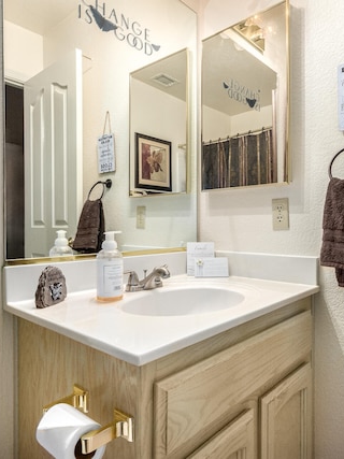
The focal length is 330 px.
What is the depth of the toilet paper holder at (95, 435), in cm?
59.7
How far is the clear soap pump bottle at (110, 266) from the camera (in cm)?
92.1
